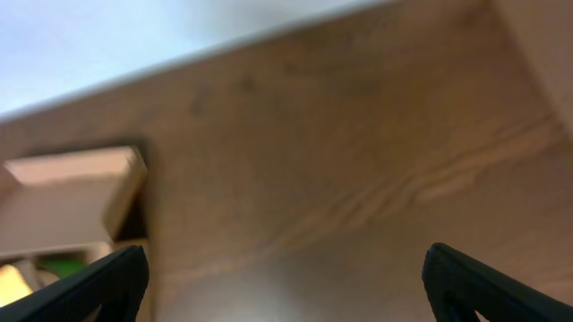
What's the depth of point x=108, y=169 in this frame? 43 centimeters.
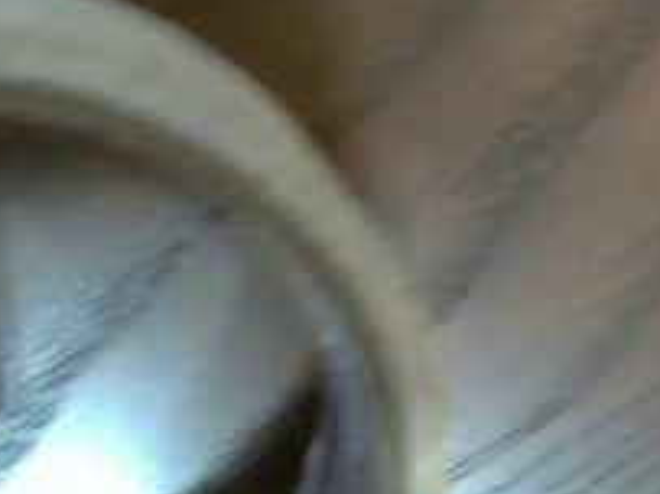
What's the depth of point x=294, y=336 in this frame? 12 centimeters.
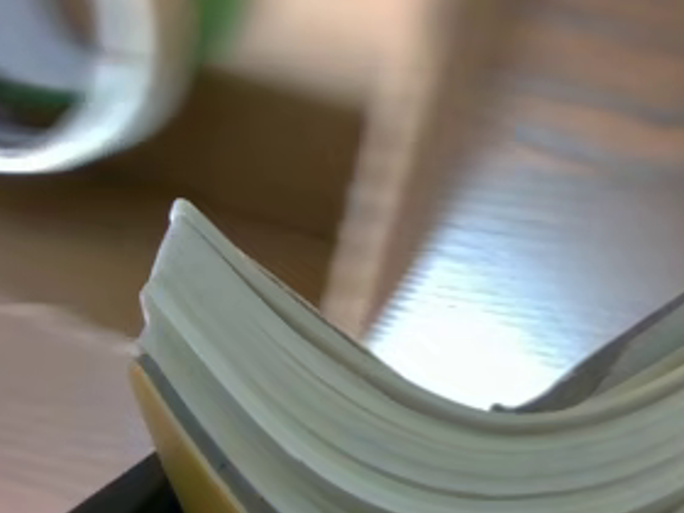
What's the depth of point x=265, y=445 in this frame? 8 centimeters.
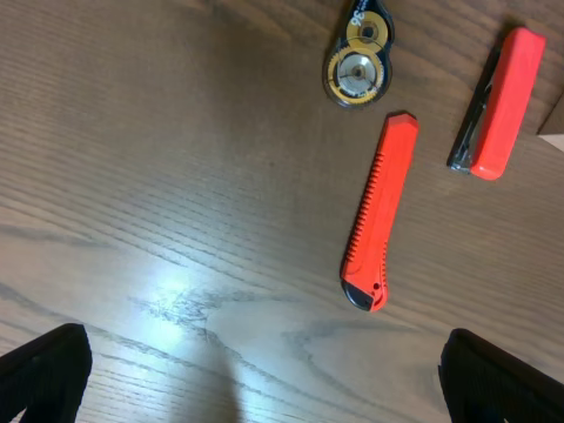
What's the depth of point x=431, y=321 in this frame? 31 centimeters.
